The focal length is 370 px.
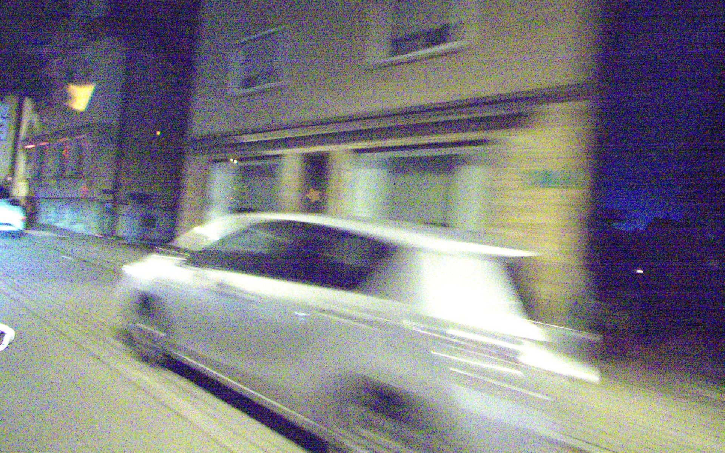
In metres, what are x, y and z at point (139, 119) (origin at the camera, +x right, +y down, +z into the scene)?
(-8.84, -4.43, 14.69)

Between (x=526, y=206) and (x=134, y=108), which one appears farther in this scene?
(x=134, y=108)

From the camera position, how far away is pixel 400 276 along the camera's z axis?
2.24 meters

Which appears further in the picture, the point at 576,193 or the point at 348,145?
the point at 348,145

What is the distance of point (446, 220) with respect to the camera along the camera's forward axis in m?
6.66

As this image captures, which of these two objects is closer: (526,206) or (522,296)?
(522,296)

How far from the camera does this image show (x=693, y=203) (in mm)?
20379

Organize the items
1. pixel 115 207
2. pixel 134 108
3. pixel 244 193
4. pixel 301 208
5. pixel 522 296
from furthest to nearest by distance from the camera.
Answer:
pixel 134 108 > pixel 115 207 > pixel 244 193 > pixel 301 208 > pixel 522 296

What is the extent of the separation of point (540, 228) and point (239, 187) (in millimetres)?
6829

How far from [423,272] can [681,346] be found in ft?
29.5

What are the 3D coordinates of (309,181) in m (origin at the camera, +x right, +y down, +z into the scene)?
(-1.23, -1.19, 8.37)

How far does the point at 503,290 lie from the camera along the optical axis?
6.41ft

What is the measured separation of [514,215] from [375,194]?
9.17 ft

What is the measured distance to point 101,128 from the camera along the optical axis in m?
13.6

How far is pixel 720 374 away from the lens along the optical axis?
19.0 ft

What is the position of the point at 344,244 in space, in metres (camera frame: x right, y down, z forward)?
(-0.13, 0.05, 2.54)

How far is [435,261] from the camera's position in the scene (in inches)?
84.5

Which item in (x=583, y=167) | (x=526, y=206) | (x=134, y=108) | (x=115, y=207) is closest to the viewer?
(x=526, y=206)

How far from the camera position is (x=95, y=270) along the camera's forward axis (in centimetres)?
787

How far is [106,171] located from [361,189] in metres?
11.5

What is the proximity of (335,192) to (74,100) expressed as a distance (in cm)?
1478

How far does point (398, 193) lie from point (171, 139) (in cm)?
1268

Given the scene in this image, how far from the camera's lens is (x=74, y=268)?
309 inches
